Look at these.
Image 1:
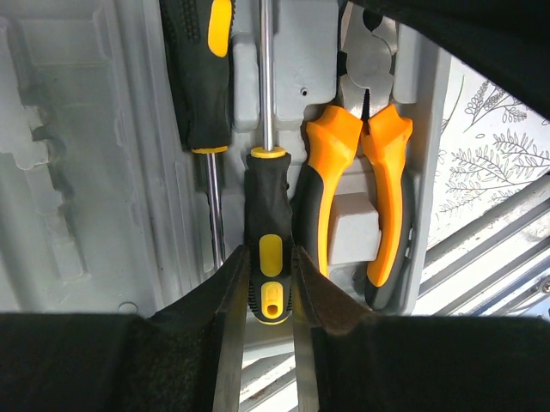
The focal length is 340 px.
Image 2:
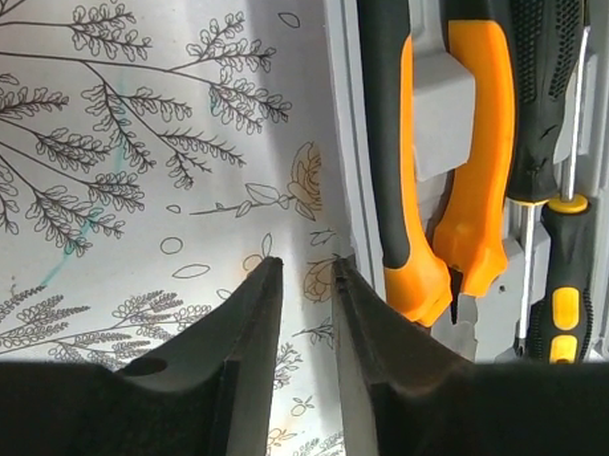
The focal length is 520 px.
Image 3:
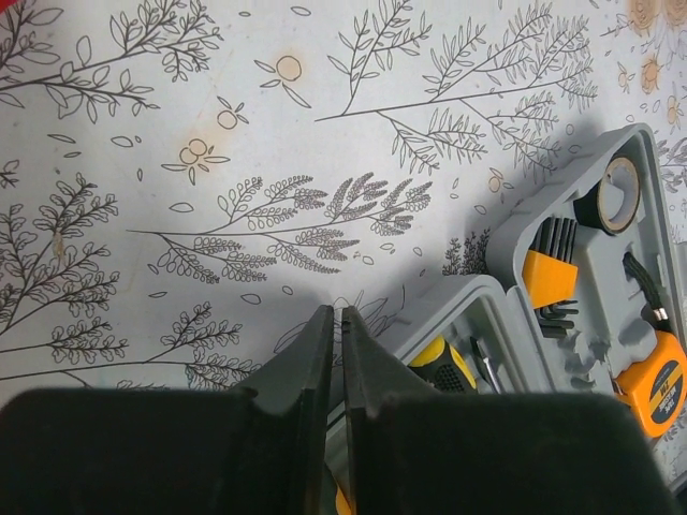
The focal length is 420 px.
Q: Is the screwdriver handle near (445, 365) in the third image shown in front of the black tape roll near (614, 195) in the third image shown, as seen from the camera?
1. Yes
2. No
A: 1
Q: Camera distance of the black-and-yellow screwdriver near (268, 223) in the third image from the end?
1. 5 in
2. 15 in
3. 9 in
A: 1
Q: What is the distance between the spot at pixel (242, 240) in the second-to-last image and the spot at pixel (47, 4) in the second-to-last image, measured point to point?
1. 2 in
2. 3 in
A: 2
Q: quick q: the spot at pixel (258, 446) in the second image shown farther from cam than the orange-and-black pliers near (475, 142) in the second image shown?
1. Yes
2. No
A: 2
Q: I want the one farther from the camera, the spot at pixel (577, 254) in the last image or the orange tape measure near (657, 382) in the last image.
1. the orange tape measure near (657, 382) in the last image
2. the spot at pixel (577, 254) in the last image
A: 1
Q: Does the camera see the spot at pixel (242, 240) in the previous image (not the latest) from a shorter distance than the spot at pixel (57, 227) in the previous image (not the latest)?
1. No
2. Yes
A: 1
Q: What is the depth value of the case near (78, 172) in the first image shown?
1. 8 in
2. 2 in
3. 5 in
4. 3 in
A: 3
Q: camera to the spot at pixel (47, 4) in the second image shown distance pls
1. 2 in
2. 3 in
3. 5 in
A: 3
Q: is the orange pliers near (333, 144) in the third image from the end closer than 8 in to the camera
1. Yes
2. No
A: 1
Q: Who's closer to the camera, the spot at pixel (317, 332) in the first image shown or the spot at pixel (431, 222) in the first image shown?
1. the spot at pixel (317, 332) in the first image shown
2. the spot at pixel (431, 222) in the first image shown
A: 1
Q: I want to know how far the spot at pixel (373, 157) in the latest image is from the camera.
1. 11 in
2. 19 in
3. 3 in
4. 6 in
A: 4
